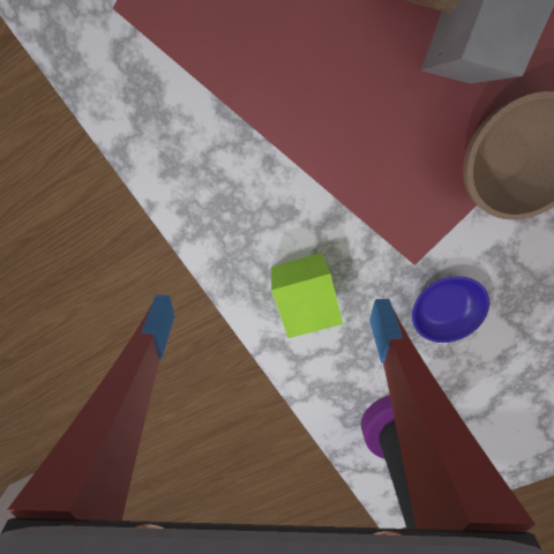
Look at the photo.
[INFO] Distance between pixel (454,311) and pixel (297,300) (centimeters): 17.8 centimeters
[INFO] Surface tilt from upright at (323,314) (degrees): 90 degrees
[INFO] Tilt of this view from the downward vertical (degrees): 24 degrees
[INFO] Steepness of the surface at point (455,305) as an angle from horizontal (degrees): 0 degrees
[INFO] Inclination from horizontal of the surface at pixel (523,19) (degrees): 0 degrees
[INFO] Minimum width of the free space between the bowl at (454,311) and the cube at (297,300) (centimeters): 7.5 centimeters
